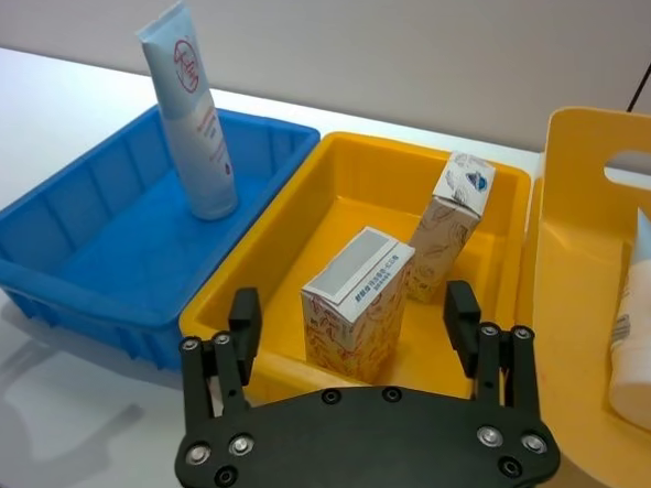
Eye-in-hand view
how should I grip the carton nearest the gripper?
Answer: Close gently on two opposite sides so the thin cardboard doesn't get crushed.
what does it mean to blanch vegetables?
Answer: Boil briefly, then chill in ice water.
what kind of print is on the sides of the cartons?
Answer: They have orange-brown, sketchy line drawings on a pale background.
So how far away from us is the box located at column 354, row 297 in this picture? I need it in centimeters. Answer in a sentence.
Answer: The camera's distance to the box located at column 354, row 297 comes out to 20.8 centimetres.
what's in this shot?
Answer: A black two-fingered gripper is over a yellow bin holding two patterned cartons, with a blue bin holding a tube on the left and another yellow container on the right.
